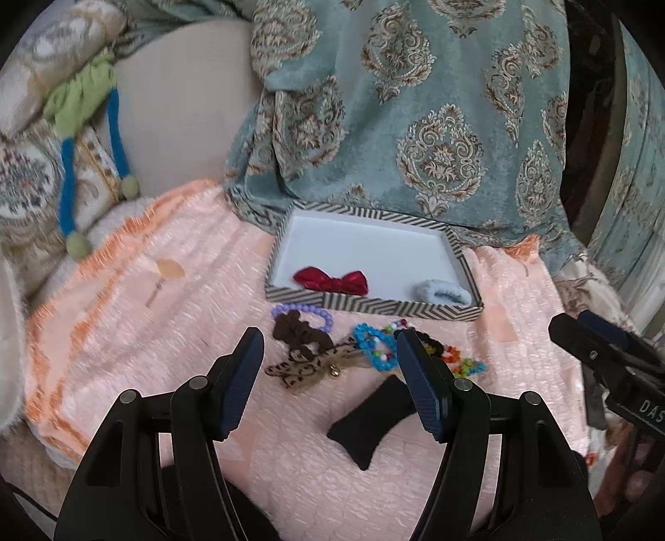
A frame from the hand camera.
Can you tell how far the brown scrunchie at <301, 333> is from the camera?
0.287 m
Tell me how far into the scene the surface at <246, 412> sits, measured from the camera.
0.227 m
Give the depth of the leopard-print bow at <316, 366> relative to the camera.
0.263 m
